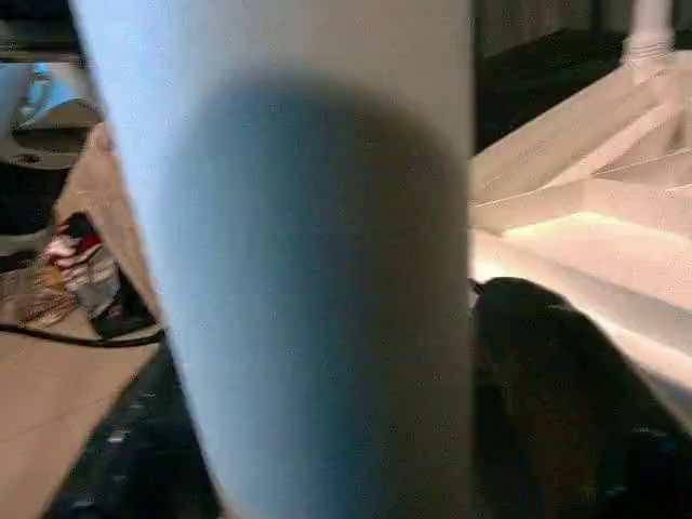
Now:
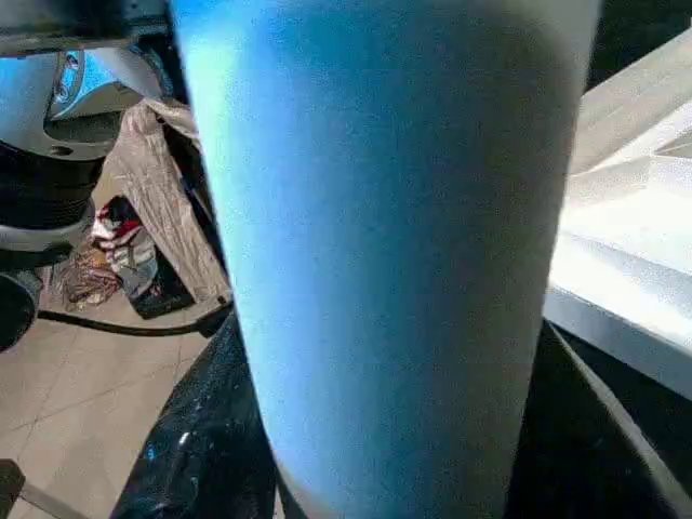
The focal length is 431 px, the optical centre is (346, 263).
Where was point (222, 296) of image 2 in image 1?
hidden
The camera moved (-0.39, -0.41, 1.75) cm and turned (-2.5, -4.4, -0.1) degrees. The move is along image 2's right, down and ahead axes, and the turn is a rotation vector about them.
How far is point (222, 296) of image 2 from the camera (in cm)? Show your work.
Same point in image 1: hidden, so can't triangulate
Estimated depth ≈ 113.2 cm
